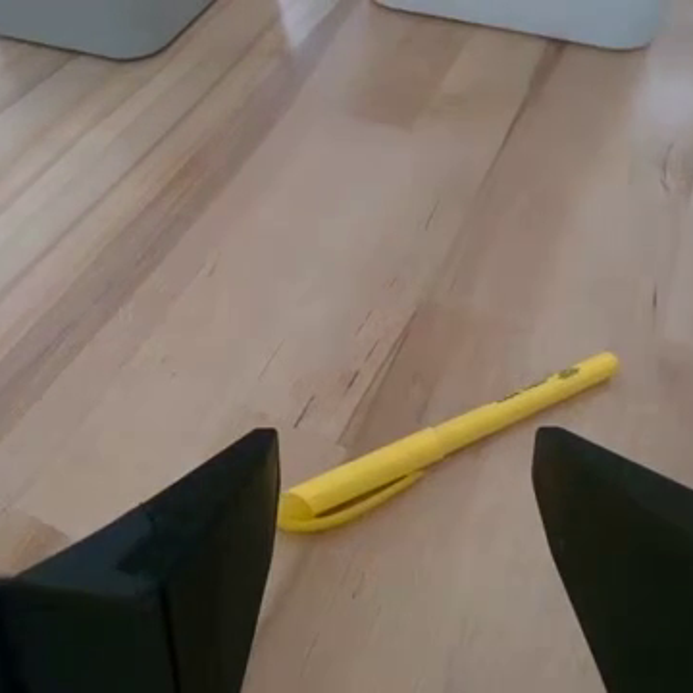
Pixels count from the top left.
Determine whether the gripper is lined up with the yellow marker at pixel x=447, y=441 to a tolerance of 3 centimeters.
No.
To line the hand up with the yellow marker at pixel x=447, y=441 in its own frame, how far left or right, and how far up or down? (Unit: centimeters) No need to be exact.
2 centimeters to the right and 5 centimeters down.
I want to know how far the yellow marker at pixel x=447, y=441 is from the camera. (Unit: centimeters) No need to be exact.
21 centimeters.
